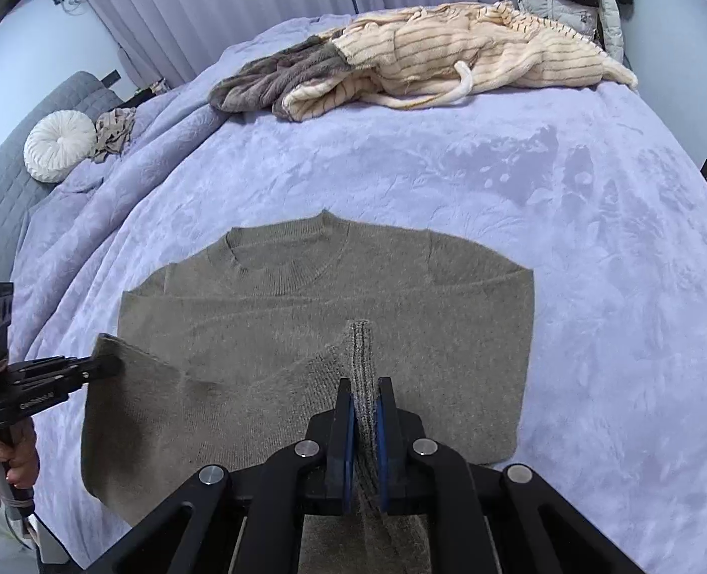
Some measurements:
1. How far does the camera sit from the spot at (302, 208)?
33.6 centimetres.
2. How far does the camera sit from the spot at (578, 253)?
22.6 centimetres.
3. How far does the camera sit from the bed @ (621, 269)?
20.2 centimetres.
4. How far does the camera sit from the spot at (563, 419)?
17.2 centimetres.
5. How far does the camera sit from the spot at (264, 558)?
3.9 centimetres.
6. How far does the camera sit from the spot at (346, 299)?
26.6 centimetres.
